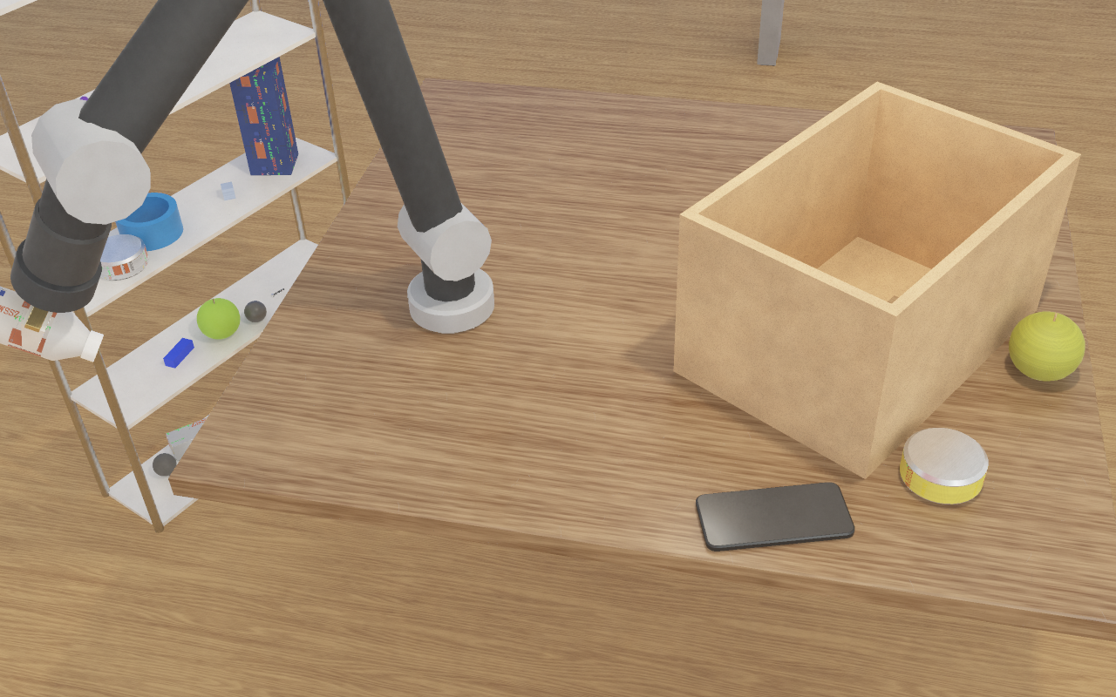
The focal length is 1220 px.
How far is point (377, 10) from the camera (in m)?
1.210
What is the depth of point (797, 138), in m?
1.387
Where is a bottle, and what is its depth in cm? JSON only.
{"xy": [56, 335], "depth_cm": 121.8}
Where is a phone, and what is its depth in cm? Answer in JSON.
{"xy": [773, 517], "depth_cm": 123.4}
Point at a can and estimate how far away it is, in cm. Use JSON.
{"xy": [943, 465], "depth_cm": 124.4}
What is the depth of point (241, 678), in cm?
192.7
